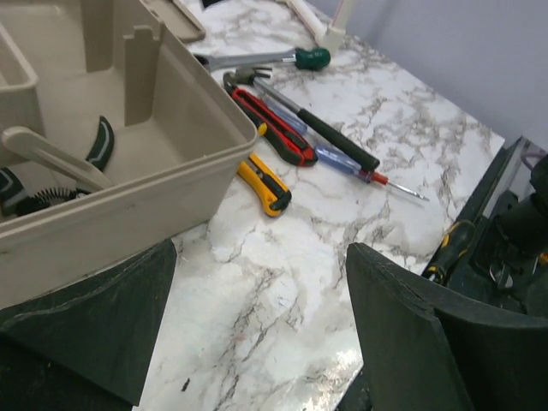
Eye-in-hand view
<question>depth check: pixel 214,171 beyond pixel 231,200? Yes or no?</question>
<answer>no</answer>
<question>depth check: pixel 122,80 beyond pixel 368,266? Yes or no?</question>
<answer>yes</answer>
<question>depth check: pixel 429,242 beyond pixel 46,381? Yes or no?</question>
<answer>yes</answer>
